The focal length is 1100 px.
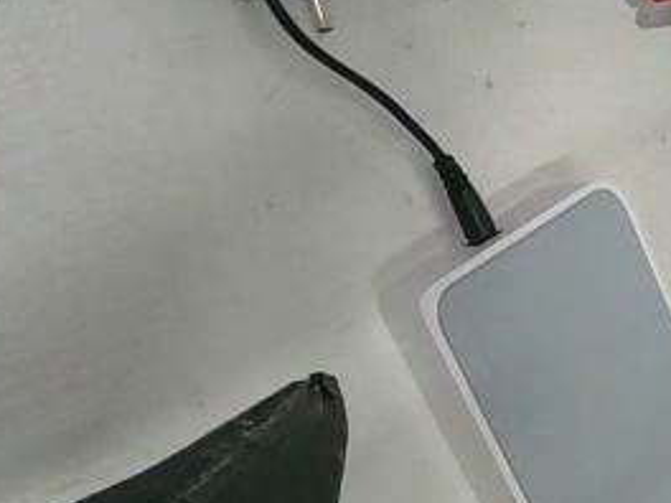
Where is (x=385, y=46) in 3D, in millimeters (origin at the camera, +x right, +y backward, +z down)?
(14, -284, -52)

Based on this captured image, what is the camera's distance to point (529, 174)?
0.302 m

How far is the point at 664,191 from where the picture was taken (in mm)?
322

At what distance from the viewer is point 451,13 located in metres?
0.292

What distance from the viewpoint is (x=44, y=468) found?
252 millimetres

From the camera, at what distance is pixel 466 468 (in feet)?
0.960

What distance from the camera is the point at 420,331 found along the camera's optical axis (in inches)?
11.34

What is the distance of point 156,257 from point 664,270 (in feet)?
0.492

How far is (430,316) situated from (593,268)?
0.049 m

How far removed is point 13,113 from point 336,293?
8.2 cm

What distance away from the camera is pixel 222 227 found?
0.268m

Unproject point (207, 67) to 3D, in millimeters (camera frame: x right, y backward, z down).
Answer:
(-27, -267, -42)

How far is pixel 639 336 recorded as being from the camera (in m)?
0.290

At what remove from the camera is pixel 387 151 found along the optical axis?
28.4 cm

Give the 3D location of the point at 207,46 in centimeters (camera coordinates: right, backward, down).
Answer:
(-2.7, -26.7, -4.7)
